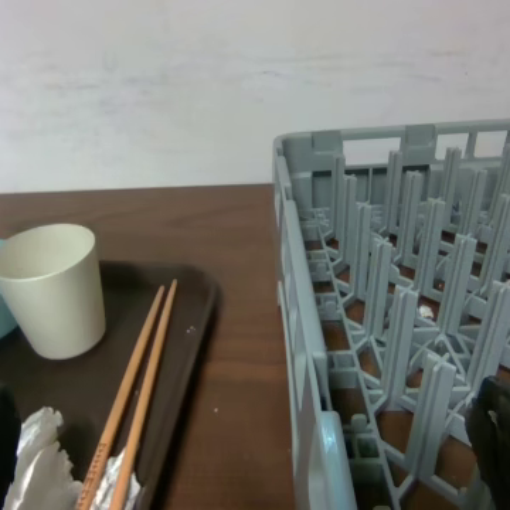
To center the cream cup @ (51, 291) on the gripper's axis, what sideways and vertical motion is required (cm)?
left: 12.4 cm, then down: 7.8 cm

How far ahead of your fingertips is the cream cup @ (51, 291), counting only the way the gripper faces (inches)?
~7.6 in

